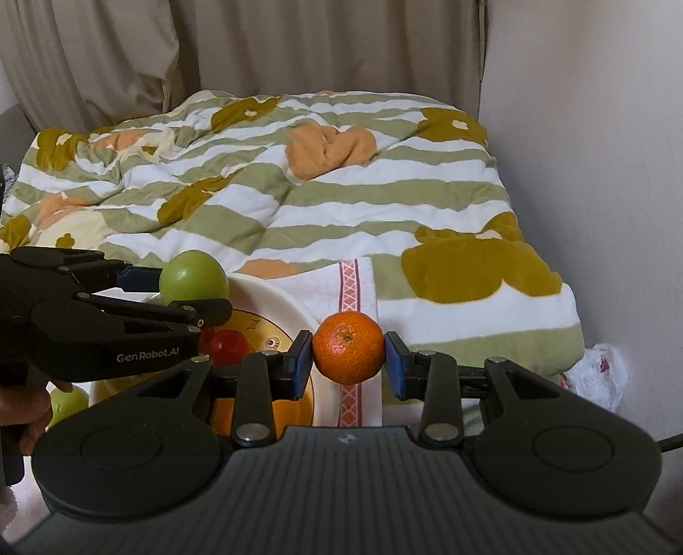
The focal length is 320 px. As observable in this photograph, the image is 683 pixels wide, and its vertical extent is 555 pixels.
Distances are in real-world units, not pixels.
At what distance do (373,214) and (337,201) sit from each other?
0.091 metres

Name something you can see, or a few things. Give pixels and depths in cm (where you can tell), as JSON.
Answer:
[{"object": "small green fruit", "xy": [67, 405]}, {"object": "plate", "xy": [273, 299], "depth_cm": 24.3}, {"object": "orange mandarin", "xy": [348, 347], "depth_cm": 12.7}, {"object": "cloth", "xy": [355, 277], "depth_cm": 29.1}]

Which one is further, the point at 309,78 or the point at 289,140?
the point at 309,78

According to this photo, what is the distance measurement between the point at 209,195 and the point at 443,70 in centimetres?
100.3

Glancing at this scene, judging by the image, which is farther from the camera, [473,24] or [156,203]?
[473,24]

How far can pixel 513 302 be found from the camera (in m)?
0.350

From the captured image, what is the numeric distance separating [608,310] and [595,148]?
1.049 feet

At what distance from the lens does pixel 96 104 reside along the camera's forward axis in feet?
3.052

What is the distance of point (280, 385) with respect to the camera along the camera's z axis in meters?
0.096

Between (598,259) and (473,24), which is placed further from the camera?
(473,24)

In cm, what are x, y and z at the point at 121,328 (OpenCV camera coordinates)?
(-9.6, 2.4, 11.7)

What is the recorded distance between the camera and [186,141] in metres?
0.854

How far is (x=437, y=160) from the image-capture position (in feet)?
2.232

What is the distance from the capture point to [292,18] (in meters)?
0.871

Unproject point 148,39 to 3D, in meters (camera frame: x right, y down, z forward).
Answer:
(-0.709, -0.851, 0.769)

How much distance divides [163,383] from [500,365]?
9.8cm

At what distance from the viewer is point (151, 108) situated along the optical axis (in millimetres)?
1047

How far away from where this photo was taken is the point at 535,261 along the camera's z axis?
14.80 inches
